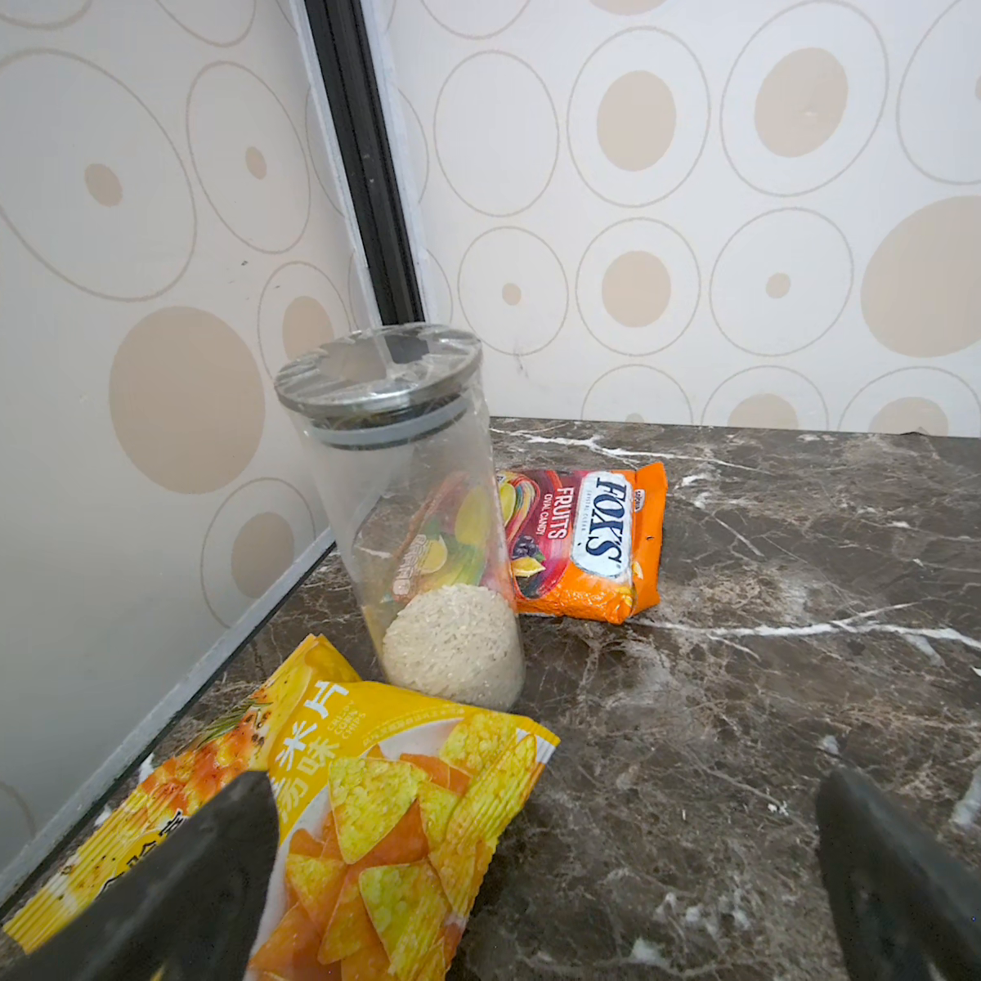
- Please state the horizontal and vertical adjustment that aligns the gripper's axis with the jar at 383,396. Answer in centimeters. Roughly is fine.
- left: 5 centimeters and up: 4 centimeters
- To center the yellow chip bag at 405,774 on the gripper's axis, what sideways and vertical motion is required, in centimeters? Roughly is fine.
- left: 5 centimeters and down: 8 centimeters
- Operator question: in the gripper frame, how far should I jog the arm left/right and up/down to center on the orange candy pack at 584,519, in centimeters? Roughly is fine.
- right: 2 centimeters and down: 7 centimeters
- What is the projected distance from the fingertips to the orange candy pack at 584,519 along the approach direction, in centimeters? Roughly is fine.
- 21 centimeters
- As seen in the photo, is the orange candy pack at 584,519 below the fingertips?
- nope
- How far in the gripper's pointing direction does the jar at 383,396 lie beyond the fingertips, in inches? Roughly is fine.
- 4 inches
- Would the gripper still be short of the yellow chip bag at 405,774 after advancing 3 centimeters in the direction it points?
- yep
